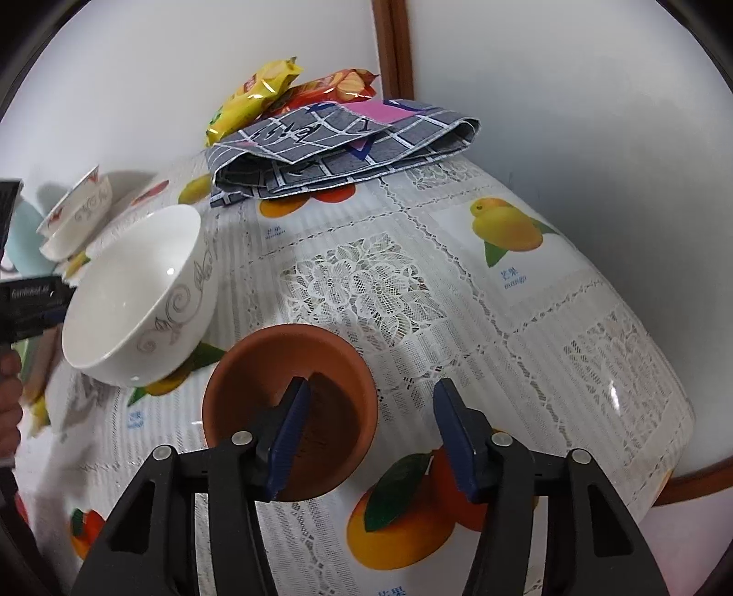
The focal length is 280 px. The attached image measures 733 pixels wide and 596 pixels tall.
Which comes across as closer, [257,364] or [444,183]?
[257,364]

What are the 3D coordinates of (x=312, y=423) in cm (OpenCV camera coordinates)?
(-2.5, 4.7, 11.2)

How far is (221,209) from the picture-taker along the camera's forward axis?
0.23 m

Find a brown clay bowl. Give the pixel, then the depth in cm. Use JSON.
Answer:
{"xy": [275, 367], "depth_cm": 11.7}

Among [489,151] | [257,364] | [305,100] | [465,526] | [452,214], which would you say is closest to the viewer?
[465,526]

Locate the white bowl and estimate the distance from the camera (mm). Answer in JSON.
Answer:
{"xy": [133, 294], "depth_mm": 152}

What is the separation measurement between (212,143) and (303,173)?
0.27 metres

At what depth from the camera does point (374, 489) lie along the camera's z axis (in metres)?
0.10

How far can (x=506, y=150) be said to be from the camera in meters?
0.32

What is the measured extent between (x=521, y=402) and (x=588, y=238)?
266 mm

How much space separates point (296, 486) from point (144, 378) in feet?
0.33

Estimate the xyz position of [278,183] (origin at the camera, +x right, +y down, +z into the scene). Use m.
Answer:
(-0.076, -0.104, 0.202)

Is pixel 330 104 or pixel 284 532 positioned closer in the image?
pixel 284 532

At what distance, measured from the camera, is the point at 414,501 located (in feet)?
0.31

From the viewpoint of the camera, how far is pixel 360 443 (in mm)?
90

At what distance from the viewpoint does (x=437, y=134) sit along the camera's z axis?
0.21 m

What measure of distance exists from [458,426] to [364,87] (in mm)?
406

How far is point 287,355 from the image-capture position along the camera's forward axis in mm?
117

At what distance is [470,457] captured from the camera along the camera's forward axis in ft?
0.22
